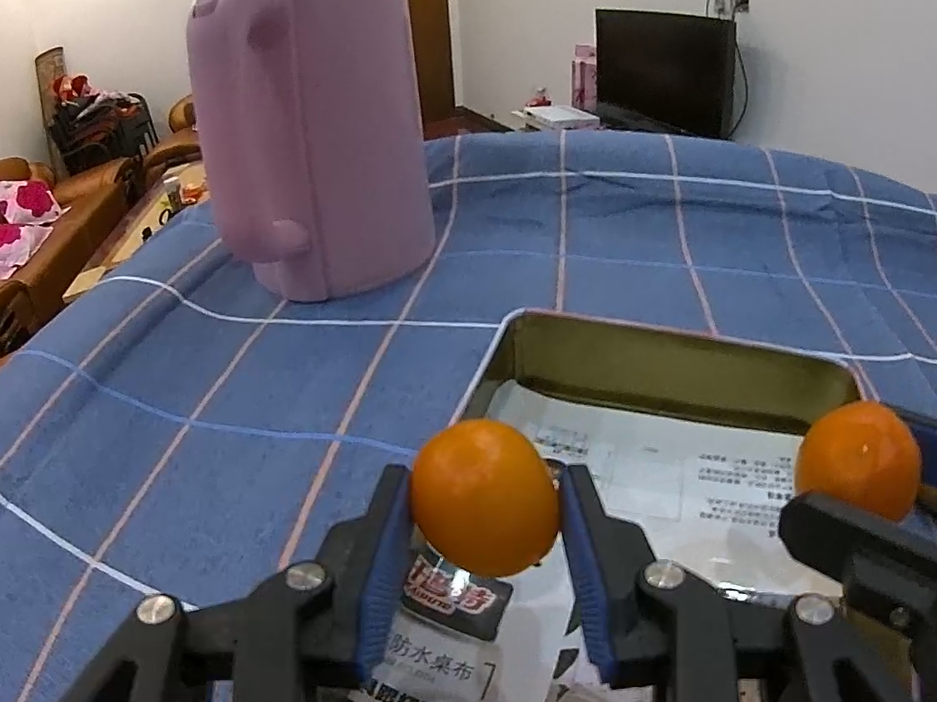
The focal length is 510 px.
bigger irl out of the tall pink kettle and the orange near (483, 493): the tall pink kettle
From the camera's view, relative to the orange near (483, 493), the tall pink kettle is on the left.
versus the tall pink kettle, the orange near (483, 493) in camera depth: closer
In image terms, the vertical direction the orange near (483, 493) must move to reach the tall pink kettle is up.
